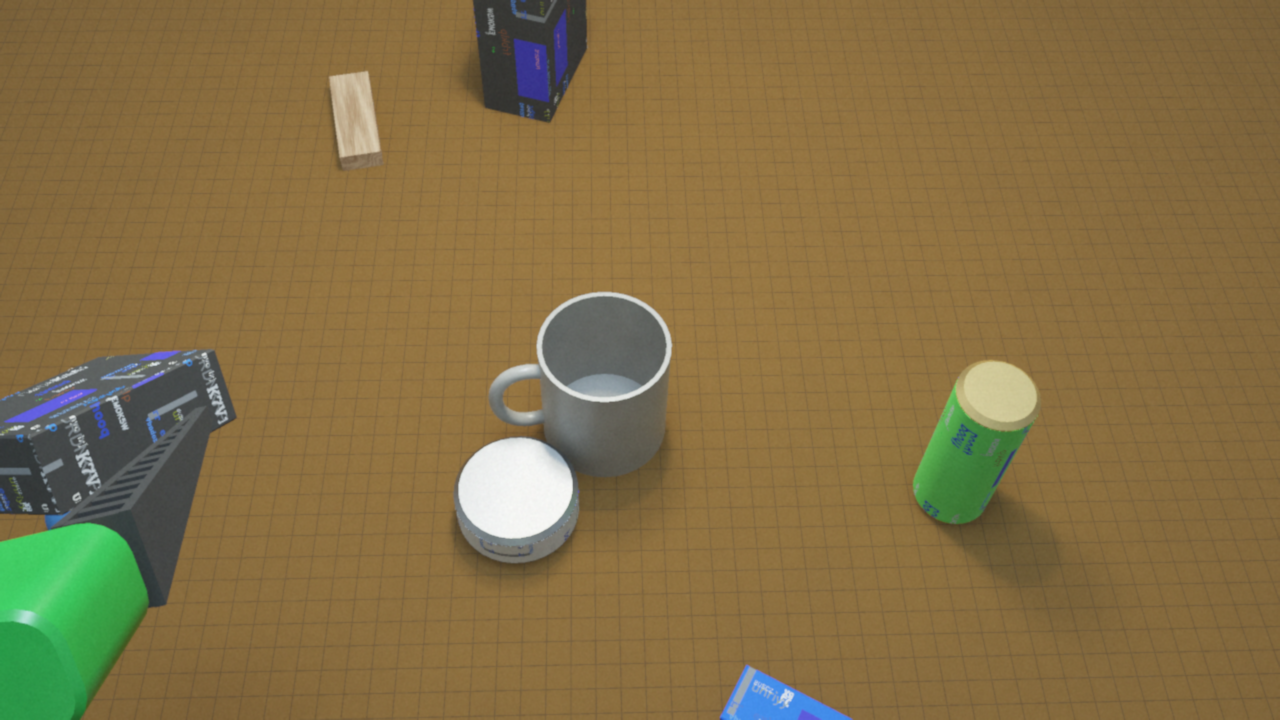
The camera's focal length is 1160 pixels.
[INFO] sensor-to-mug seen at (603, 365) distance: 88 centimeters.
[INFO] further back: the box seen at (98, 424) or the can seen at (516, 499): The can.
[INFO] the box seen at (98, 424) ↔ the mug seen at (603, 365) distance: 50 centimeters.
